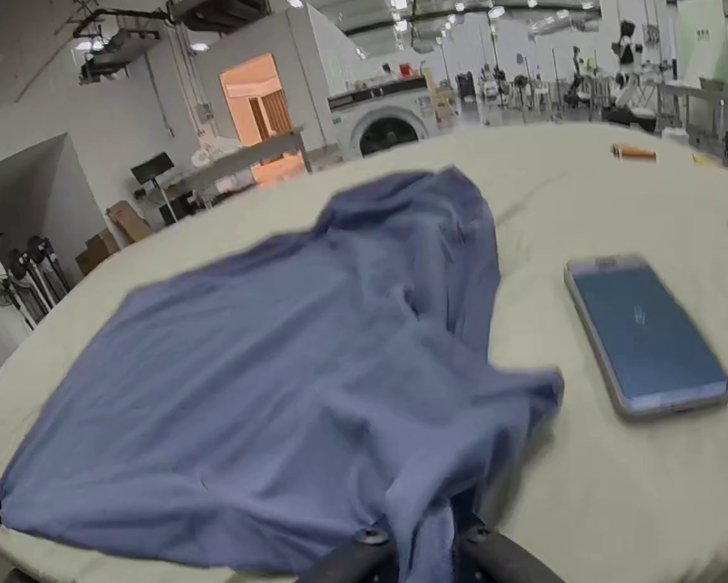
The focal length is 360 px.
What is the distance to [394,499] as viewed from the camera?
0.090 meters

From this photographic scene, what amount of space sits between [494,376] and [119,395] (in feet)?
1.239

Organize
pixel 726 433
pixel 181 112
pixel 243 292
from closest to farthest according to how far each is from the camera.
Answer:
pixel 726 433 < pixel 243 292 < pixel 181 112

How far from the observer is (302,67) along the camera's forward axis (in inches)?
238.20

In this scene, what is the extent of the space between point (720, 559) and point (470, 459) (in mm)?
129

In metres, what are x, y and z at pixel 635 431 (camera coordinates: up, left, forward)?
(-0.066, -0.135, 0.134)

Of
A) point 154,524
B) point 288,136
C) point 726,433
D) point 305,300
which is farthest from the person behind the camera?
point 288,136

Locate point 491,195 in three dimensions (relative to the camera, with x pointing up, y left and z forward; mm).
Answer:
(136, -169, 466)

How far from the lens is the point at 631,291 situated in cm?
20.8

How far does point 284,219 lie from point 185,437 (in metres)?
0.492

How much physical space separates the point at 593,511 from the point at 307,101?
7.405 m

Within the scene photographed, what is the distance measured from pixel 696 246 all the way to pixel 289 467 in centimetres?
38.1

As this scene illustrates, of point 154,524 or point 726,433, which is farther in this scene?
point 154,524

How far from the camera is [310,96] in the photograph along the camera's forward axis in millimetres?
6332

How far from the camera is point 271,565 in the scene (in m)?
0.117

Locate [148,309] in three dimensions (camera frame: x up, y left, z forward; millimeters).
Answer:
(-13, 328, 494)

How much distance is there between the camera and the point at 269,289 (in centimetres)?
40.1

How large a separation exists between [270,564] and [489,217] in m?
0.341

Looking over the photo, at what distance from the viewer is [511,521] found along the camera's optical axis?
0.412 feet

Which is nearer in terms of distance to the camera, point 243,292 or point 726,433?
point 726,433

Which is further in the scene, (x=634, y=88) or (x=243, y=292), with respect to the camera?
(x=634, y=88)

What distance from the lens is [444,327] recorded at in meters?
0.237

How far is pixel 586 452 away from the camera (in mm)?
137
